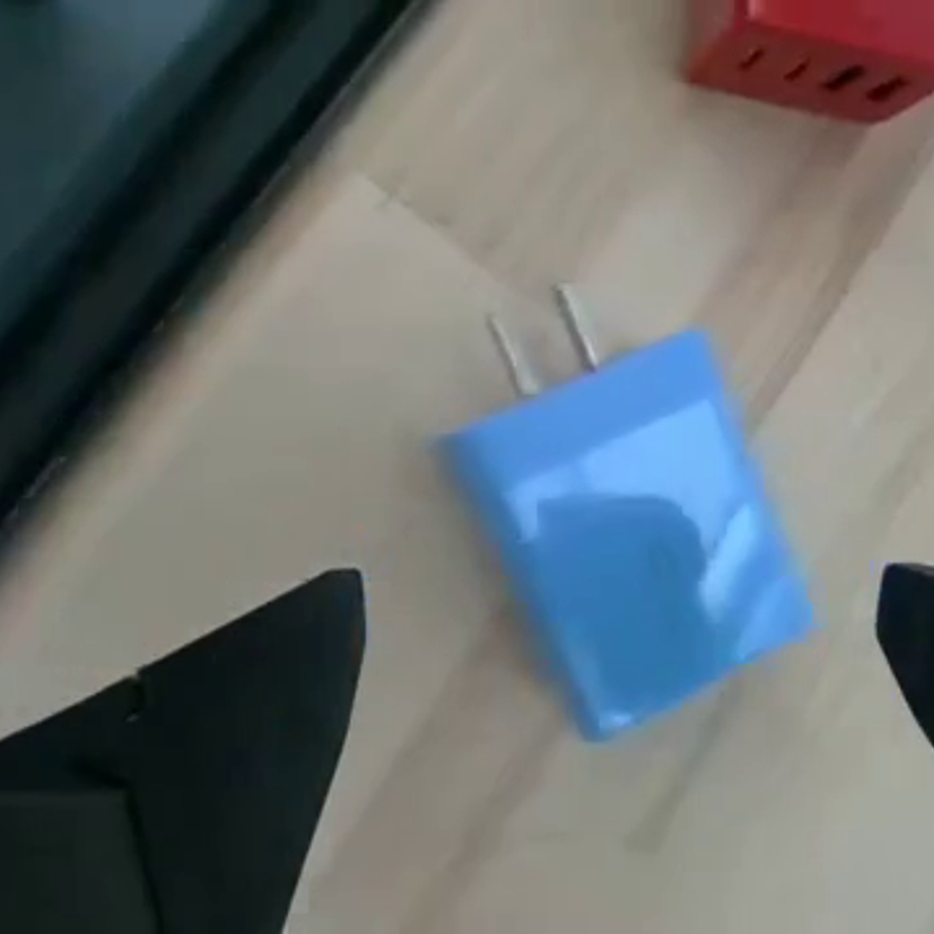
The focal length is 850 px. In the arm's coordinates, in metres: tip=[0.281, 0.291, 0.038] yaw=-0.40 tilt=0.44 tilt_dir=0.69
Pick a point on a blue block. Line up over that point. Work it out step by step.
Blue block: at (605, 470)
Spot straight below the gripper: (580, 583)
Offset right in the image ≈ 0.004 m
Offset up in the image ≈ 0.019 m
Image right, in the arm's axes = (cos(yaw), sin(yaw)) = (cos(-0.40), sin(-0.40)) = (0.921, -0.389)
Image up, in the arm's axes = (-sin(yaw), cos(yaw)) = (0.389, 0.921)
Move = offset right × image right + offset up × image up = 0.004 × (0.921, -0.389) + 0.019 × (0.389, 0.921) = (0.011, 0.016) m
New position = tip + move = (0.281, 0.291) + (0.011, 0.016) = (0.292, 0.307) m
Length of the move = √(0.011² + 0.016²) = 0.019 m
Lined up before moving (within 0.02 m)? 0.019 < 0.02, so yes
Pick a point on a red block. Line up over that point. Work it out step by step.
Red block: at (849, 60)
Spot straight below the gripper: (580, 583)
Offset right in the image ≈ 0.051 m
Offset up in the image ≈ 0.094 m
Image right, in the arm's axes = (cos(yaw), sin(yaw)) = (cos(-0.40), sin(-0.40)) = (0.921, -0.389)
Image up, in the arm's axes = (-sin(yaw), cos(yaw)) = (0.389, 0.921)
Move = offset right × image right + offset up × image up = 0.051 × (0.921, -0.389) + 0.094 × (0.389, 0.921) = (0.084, 0.067) m
New position = tip + move = (0.281, 0.291) + (0.084, 0.067) = (0.365, 0.358) m
Length of the move = √(0.084² + 0.067²) = 0.107 m
Lined up before moving (within 0.02 m)? 0.107 ≥ 0.02, so no
